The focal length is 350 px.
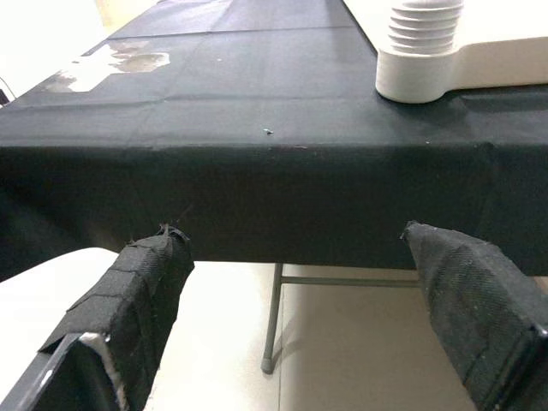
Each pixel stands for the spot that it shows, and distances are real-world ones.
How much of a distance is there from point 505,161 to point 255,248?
184 mm

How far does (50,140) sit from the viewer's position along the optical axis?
27.4cm

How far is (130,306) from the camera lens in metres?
0.067

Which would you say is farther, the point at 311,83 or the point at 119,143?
the point at 311,83

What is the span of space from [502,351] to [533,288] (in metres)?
0.013

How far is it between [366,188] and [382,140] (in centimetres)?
3.4

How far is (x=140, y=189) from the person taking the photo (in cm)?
26.9

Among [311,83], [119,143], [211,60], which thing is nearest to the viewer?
[119,143]

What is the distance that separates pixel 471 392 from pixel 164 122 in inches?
10.55

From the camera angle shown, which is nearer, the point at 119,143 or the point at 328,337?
the point at 119,143

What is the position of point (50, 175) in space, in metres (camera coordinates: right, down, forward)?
(-0.179, -0.026, 0.276)

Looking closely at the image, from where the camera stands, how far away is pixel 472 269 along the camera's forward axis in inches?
2.91

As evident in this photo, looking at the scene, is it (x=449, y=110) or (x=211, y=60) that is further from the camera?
(x=211, y=60)

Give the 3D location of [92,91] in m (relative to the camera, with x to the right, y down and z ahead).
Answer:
(-0.182, -0.115, 0.343)

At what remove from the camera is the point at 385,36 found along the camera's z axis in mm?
260

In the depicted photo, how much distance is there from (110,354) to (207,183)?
0.659ft

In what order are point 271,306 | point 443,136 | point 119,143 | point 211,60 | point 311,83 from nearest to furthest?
1. point 443,136
2. point 119,143
3. point 311,83
4. point 211,60
5. point 271,306

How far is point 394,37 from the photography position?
0.248 metres

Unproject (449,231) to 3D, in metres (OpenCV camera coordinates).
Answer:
(0.045, 0.006, 0.091)

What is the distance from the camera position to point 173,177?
259 mm

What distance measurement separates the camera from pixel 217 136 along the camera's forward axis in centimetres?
25.7

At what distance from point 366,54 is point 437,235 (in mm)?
324

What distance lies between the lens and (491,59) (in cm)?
25.0
